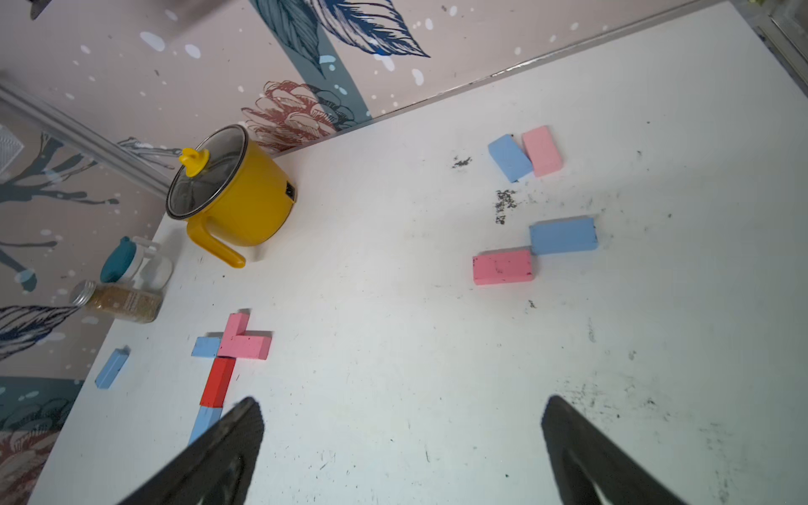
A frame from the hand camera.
<question>I need the width of the blue block located at (563, 235). Roughly is fine. Write numbers in words.</question>
<answer>Three centimetres.</answer>
